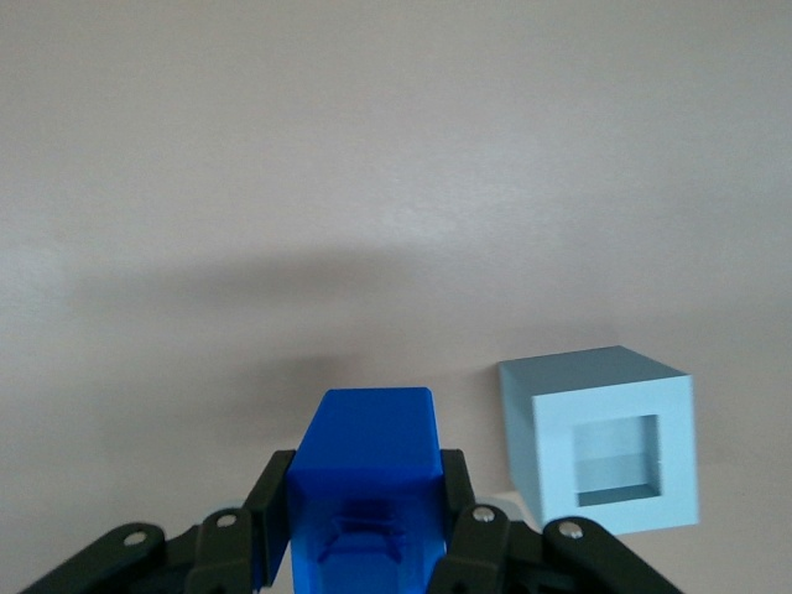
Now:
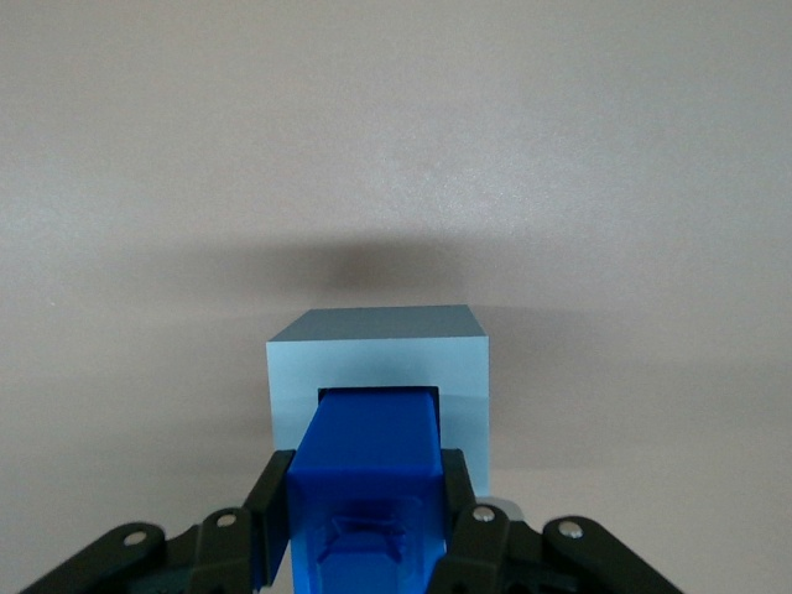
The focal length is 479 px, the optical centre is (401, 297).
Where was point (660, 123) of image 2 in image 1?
[749, 199]
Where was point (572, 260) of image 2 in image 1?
[692, 305]
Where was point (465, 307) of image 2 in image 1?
[619, 350]
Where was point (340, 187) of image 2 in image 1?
[517, 267]
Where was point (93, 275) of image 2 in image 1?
[319, 354]
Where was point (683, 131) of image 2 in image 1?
[766, 203]
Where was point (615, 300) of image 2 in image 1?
[726, 332]
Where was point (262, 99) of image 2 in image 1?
[453, 204]
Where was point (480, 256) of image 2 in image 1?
[625, 309]
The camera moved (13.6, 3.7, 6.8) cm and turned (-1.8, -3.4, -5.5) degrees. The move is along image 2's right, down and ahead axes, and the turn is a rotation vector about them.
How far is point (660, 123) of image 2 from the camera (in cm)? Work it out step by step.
Same point in image 1: (749, 199)
Lens distortion: small
Without the rotation = (749, 199) rotated by (1.8, 3.4, 5.5) degrees = (806, 215)
Disparity in x = 806 - 660 = 146 px
Pixels from centre = 806 - 401 = 405 px
Depth = (focal length · move right - pixels from centre · move ahead) / disparity = (479 · 13.6 - 405 · 6.8) / 146 = (6514.4 - 2754) / 146 = 3760.4 / 146 = 25.8 cm
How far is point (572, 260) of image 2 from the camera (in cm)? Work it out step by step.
Same point in image 1: (692, 305)
Lens distortion: small
Without the rotation = (692, 305) rotated by (1.8, 3.4, 5.5) degrees = (731, 320)
Disparity in x = 731 - 572 = 159 px
Pixels from centre = 731 - 401 = 330 px
Depth = (focal length · move right - pixels from centre · move ahead) / disparity = (479 · 13.6 - 330 · 6.8) / 159 = (6514.4 - 2244) / 159 = 4270.4 / 159 = 26.9 cm
